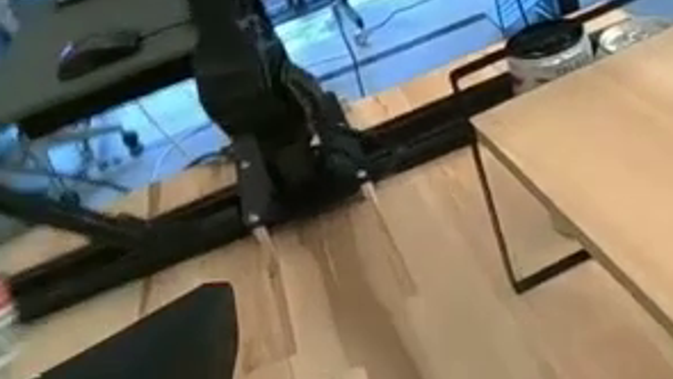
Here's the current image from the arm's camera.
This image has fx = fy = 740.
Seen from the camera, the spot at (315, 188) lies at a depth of 71.8 centimeters.
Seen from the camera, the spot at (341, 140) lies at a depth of 73.1 centimeters.
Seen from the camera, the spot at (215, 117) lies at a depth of 65.2 centimeters.
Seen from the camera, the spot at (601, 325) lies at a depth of 47.7 centimeters.
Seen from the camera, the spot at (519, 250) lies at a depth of 56.5 centimeters.
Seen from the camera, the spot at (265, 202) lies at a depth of 71.6 centimeters.
